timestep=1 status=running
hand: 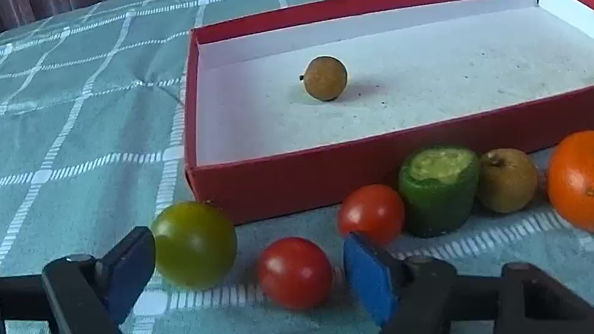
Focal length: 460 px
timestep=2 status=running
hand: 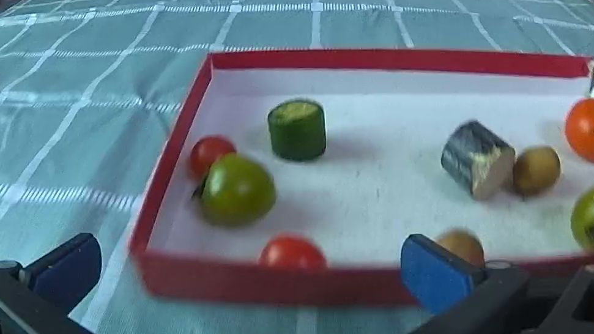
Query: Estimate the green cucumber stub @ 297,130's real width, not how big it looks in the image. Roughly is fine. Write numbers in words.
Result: three centimetres
